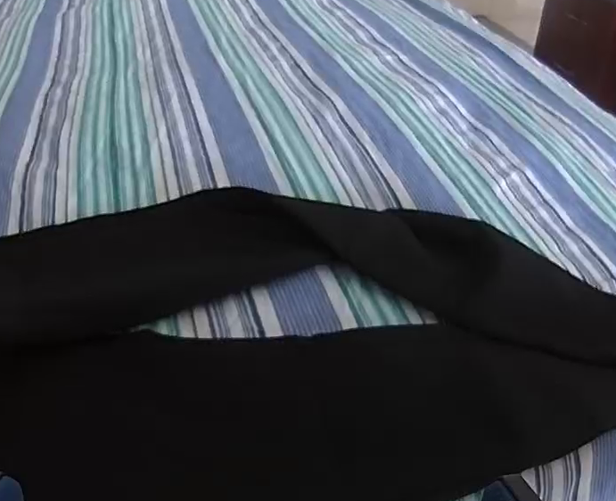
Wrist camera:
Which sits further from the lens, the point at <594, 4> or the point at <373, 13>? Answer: The point at <594, 4> is deeper.
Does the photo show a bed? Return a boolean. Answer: true
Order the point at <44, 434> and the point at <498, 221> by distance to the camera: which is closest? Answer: The point at <44, 434> sits closer.
